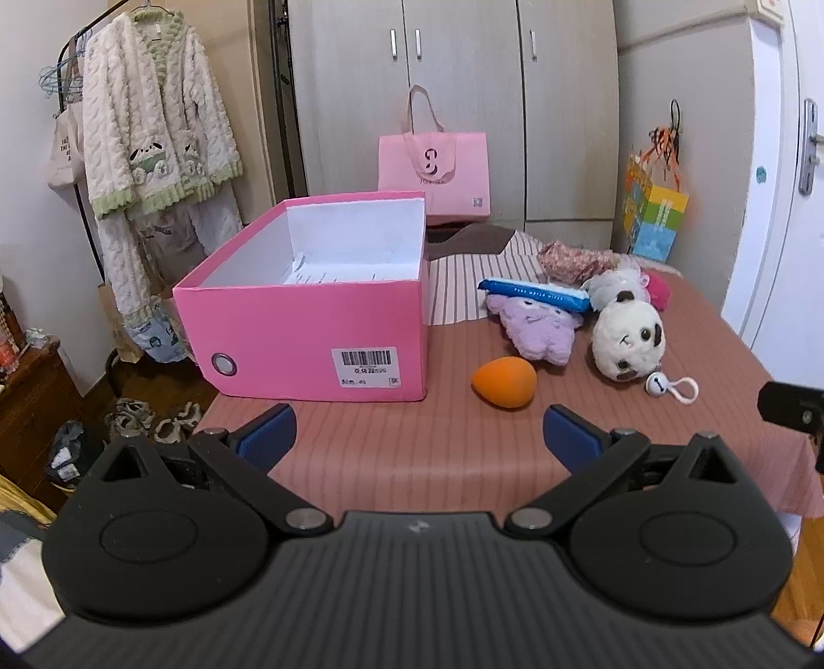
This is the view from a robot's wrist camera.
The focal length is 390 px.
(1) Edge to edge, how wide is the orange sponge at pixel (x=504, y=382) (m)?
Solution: Approximately 0.052 m
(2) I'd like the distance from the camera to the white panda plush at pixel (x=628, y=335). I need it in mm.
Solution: Approximately 281 mm
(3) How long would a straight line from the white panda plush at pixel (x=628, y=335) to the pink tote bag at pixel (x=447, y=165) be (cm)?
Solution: Approximately 86.5 cm
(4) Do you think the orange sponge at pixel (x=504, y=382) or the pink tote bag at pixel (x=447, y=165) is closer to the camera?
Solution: The orange sponge
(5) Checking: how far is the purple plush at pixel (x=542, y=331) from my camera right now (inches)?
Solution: Approximately 12.5 in
